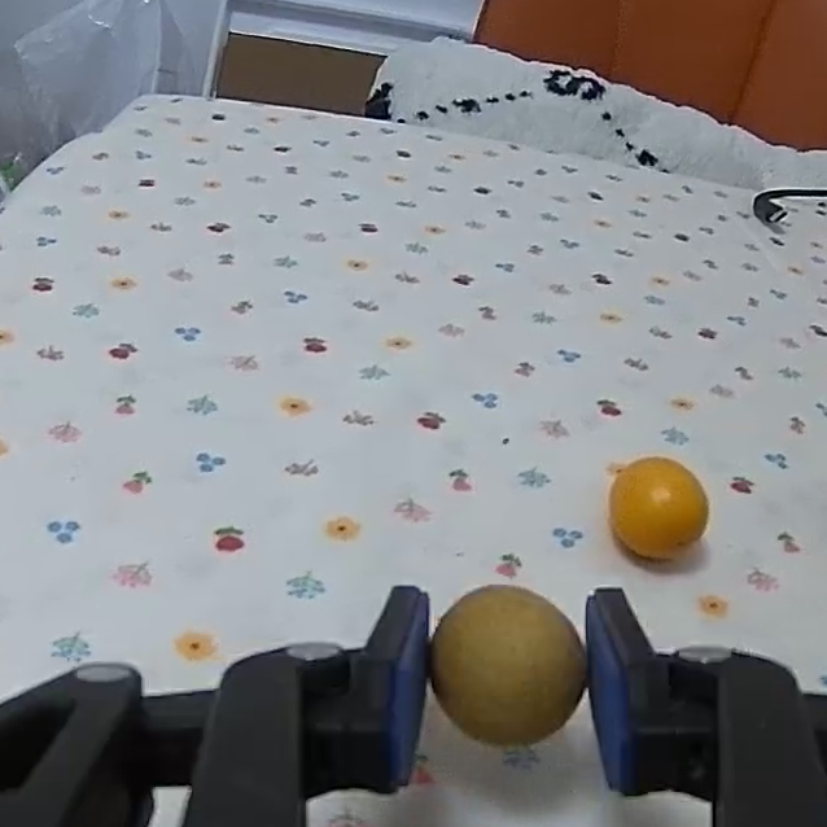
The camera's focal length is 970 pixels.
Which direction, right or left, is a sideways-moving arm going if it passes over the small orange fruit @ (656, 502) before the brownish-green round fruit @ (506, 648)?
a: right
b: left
b
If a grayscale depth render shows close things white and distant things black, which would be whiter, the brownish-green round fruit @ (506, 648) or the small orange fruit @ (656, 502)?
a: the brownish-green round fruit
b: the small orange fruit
a
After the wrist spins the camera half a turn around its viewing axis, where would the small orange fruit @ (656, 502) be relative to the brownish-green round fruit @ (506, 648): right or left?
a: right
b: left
b
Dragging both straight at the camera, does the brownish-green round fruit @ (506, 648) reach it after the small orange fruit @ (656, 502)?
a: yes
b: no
b
